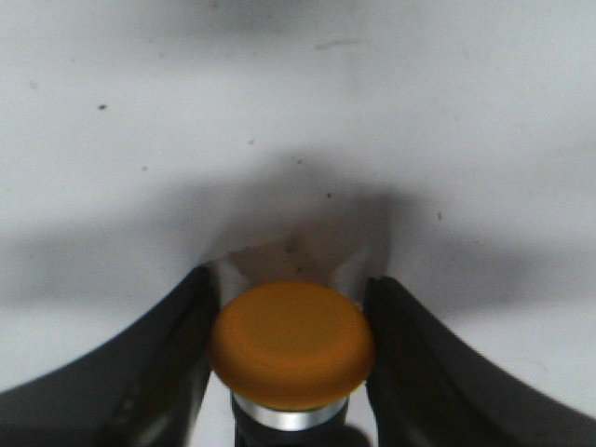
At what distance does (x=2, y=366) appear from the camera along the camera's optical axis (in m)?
0.12

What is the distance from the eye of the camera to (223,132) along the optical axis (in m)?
0.10

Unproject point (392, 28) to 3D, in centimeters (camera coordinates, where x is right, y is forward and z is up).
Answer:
(2.0, 9.6, 3.6)

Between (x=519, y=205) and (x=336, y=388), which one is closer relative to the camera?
(x=336, y=388)

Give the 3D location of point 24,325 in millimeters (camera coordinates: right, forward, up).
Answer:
(-69, 115, -31)

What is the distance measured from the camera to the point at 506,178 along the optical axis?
11.3cm

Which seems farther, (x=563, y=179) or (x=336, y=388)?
(x=563, y=179)

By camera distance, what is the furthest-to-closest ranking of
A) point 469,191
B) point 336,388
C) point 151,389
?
point 469,191 > point 336,388 > point 151,389

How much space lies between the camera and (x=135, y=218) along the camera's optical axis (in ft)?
0.35

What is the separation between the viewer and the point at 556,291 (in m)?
0.13

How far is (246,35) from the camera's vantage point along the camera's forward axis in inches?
3.69

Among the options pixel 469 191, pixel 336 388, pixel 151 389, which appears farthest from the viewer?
pixel 469 191

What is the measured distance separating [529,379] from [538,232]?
51mm

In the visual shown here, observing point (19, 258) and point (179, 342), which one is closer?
point (179, 342)

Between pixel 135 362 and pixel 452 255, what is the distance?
8.2 cm

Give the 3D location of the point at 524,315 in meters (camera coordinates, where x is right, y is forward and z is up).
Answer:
(0.064, 0.130, -0.032)

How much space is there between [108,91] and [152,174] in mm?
20

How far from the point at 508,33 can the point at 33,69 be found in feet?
0.32

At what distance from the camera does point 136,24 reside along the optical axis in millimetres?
91

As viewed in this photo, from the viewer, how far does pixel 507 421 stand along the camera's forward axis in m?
0.06

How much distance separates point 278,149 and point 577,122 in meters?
0.07

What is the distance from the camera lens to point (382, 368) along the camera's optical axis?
3.97 inches
